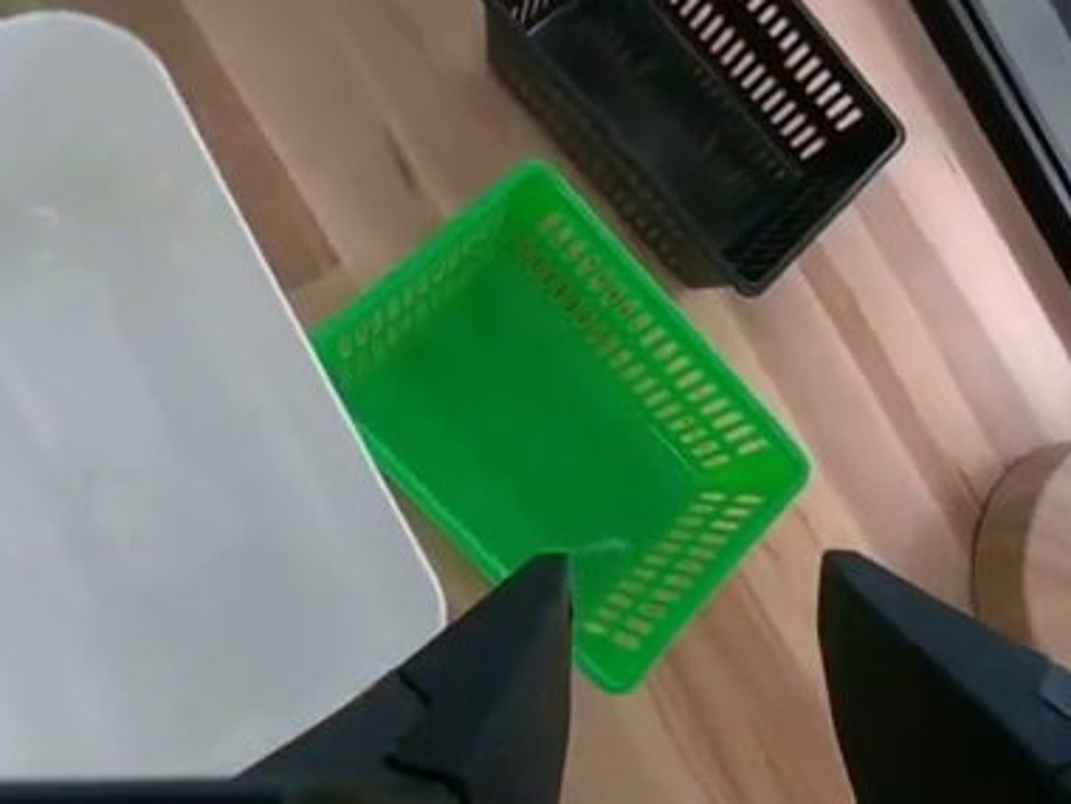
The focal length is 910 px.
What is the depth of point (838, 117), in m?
0.394
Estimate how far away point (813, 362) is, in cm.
41.5
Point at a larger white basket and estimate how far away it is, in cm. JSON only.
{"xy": [12, 407], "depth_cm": 29.9}
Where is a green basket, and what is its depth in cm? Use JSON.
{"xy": [545, 418], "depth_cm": 36.3}
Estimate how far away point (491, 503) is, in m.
0.351
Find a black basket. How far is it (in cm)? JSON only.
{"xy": [686, 94], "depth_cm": 40.9}
